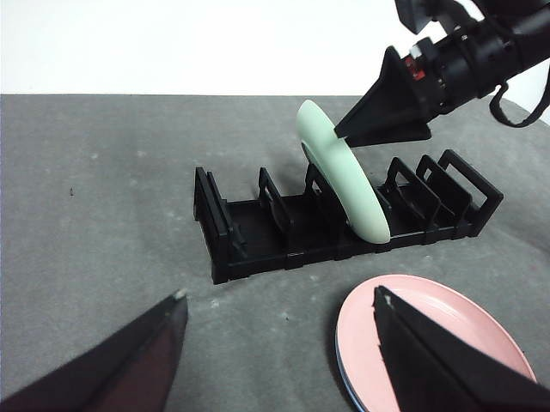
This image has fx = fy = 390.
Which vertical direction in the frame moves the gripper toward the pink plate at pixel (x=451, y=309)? down
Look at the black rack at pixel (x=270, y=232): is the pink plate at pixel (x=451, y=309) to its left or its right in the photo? right
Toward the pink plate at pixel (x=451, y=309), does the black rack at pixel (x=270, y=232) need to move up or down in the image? down
